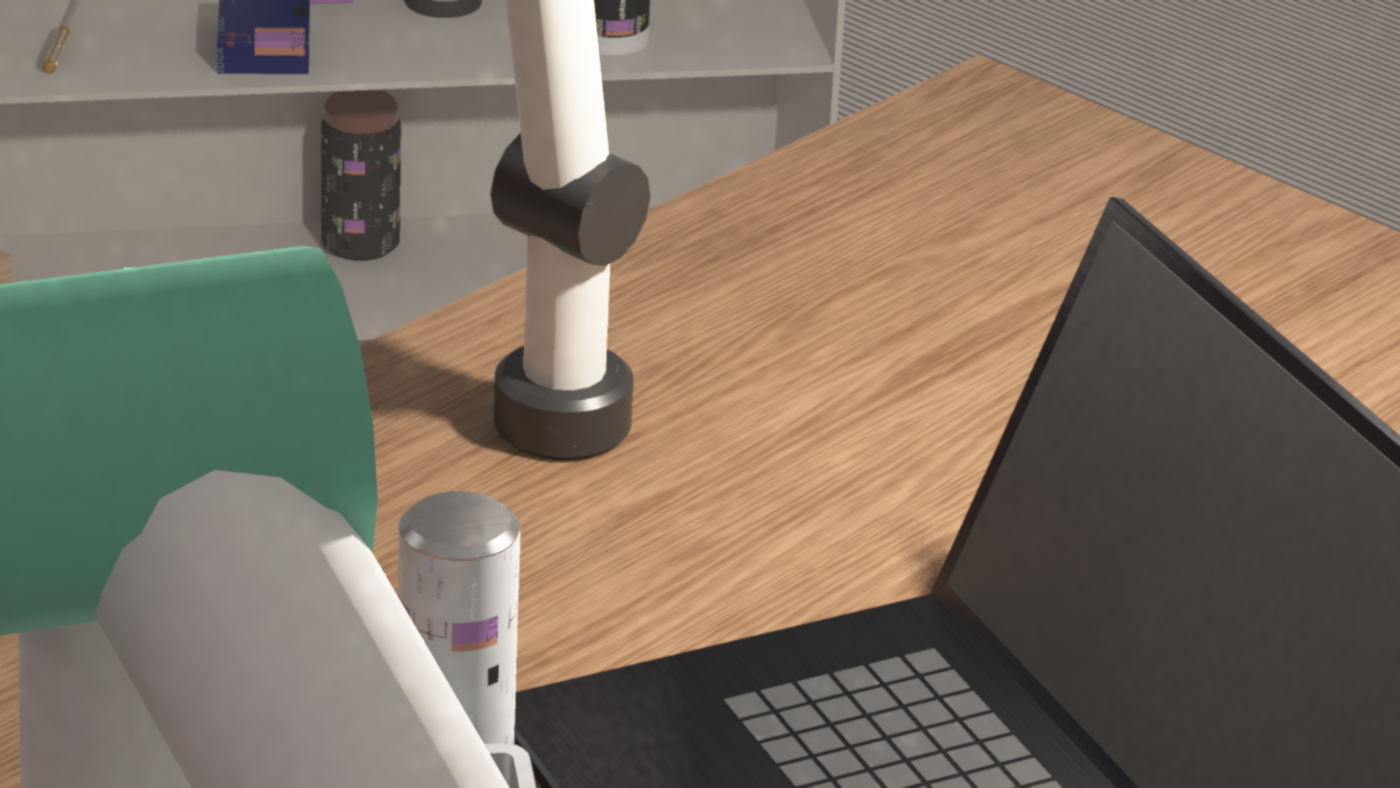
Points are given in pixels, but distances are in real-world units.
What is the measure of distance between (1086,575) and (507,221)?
36.4 centimetres

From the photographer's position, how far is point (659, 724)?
1.879 m

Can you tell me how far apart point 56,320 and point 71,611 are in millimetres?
85

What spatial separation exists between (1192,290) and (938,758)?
242 mm

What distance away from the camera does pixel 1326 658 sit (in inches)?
68.91

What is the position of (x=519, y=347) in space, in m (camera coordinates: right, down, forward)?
(-0.093, -0.024, 2.122)

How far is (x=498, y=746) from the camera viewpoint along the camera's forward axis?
5.932 ft

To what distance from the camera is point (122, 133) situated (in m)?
3.367

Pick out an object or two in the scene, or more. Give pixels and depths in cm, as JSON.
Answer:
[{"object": "can", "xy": [466, 600], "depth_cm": 178.6}]

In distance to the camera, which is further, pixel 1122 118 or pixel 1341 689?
pixel 1122 118

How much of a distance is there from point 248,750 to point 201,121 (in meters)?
2.269

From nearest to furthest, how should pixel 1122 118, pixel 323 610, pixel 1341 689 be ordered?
pixel 323 610, pixel 1341 689, pixel 1122 118

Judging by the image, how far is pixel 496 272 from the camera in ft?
11.092

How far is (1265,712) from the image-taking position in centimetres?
177.7

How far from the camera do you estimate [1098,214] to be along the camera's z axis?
7.719 ft

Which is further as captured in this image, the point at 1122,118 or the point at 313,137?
the point at 313,137

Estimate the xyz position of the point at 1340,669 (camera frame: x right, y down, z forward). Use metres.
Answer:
(0.272, 0.117, 1.742)

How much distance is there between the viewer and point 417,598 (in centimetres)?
179.2
